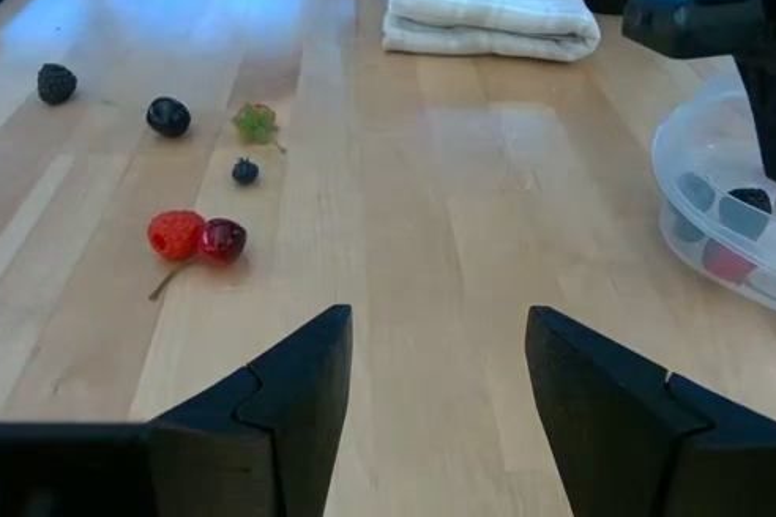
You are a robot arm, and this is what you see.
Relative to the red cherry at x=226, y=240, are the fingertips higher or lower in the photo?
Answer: lower
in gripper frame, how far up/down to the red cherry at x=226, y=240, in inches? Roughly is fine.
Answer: down by 1 in
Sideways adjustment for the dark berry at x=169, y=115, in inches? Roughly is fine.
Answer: left by 6 in
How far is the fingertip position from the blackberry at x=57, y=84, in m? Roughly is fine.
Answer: 0.35 m
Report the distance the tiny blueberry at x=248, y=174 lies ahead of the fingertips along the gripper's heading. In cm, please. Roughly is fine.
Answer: 19 cm
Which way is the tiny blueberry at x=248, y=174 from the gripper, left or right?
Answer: left
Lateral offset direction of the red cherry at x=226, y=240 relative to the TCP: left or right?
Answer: left
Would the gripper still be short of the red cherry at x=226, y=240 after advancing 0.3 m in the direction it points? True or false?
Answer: false
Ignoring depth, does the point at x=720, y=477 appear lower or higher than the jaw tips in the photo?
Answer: lower
